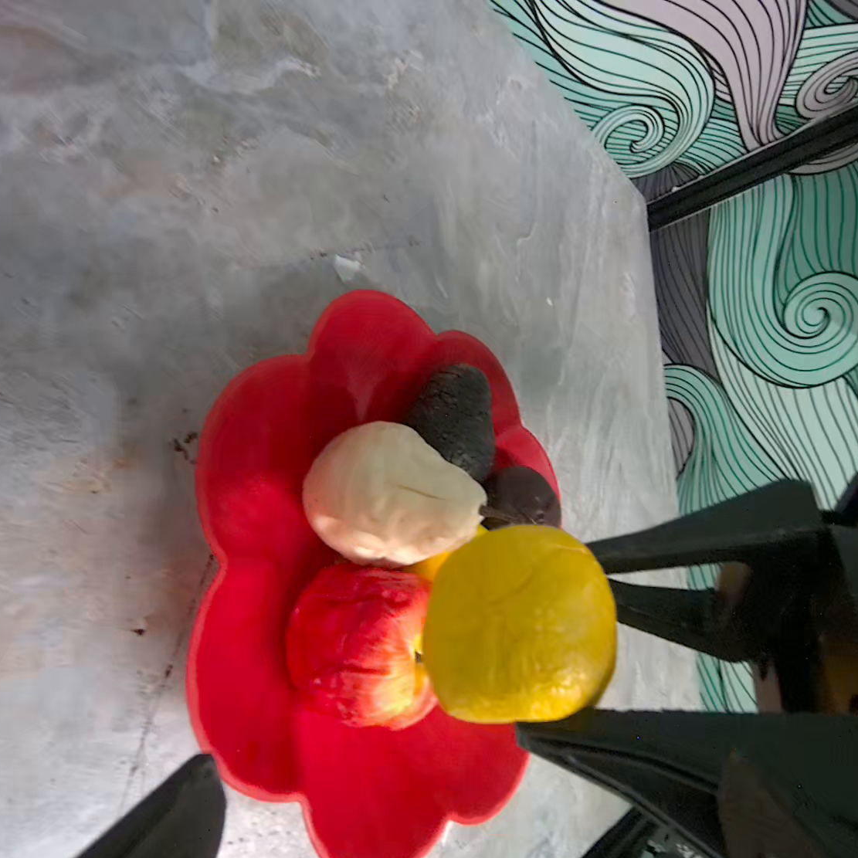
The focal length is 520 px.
[request] Does the end effector need a leftward or rightward shift to align with the red fruit bowl at (x=377, y=783)?
[reply] left
[request] vertical offset, wrist-cam image, gripper line to the red fruit bowl at (x=377, y=783)
A rough figure will do.
[reply] down 143 millimeters
[request] How far does the small lemon at (x=520, y=612) sit from the gripper fingertips? A rough figure will do.
[reply] 34 millimeters
